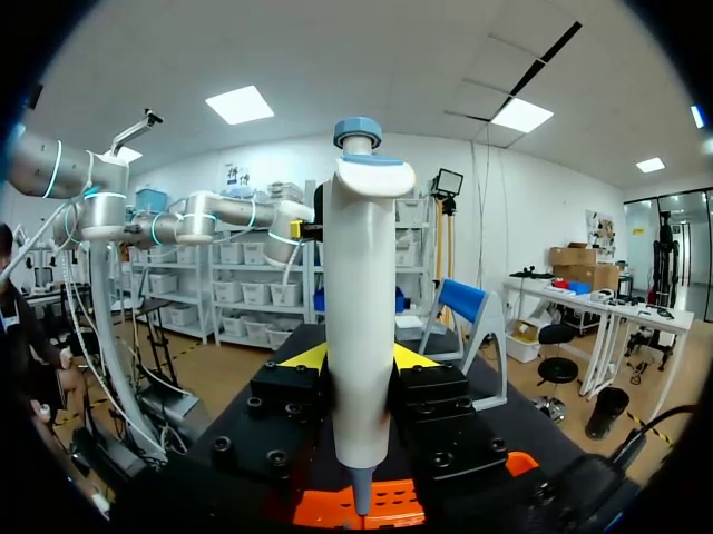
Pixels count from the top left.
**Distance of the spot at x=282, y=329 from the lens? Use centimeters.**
About 229.1cm

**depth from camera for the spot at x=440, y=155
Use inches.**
About 105.8in

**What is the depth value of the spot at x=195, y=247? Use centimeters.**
About 225.7cm

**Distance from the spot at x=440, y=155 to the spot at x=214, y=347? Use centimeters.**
About 362.7cm

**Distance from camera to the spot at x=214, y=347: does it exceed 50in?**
Yes

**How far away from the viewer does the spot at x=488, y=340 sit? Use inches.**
About 99.0in

